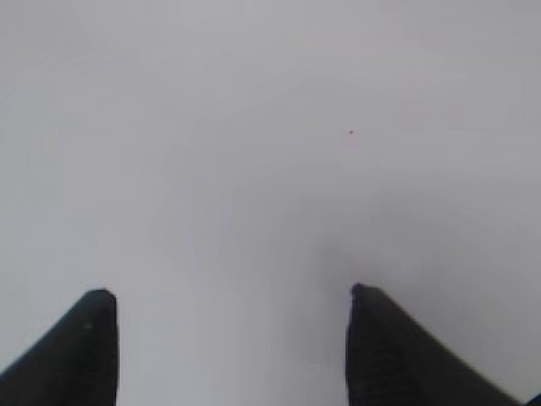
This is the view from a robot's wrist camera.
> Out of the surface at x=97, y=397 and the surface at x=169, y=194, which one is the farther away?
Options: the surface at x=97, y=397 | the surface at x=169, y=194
the surface at x=169, y=194
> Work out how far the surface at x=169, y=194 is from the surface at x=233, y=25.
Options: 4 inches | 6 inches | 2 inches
4 inches
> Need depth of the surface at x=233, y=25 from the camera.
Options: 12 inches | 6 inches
12 inches
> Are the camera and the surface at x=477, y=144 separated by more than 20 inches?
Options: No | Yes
No
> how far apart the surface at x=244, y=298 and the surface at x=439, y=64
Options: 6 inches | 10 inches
6 inches
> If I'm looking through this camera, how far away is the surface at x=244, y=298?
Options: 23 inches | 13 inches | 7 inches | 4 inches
13 inches
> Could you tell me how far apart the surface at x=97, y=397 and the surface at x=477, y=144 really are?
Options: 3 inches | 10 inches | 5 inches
10 inches
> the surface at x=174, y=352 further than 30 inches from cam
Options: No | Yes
No
